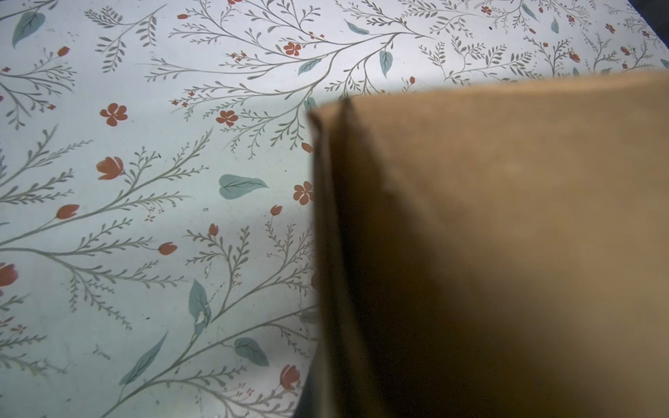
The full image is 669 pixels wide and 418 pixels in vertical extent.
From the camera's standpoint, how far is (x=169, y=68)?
0.18m

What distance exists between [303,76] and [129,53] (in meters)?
0.13

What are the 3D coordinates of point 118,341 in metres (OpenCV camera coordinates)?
(-0.118, 0.068, 0.128)

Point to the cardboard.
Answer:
(507, 217)

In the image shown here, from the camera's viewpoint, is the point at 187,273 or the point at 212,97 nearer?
the point at 187,273

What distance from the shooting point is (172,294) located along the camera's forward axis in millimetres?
140

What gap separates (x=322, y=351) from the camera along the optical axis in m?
0.14

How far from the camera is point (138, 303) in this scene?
13.5cm

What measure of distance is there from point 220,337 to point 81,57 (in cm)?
21.5

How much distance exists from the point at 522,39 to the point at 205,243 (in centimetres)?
40.4

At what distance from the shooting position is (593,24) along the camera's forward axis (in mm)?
332

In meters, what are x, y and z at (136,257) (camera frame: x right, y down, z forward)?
(-0.120, 0.027, 0.142)

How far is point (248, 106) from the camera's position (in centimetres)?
18.8

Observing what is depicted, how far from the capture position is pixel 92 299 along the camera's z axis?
13.2 centimetres

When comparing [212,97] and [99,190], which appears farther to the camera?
[212,97]

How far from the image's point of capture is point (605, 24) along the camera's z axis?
0.34 m

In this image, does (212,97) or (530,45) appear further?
(530,45)
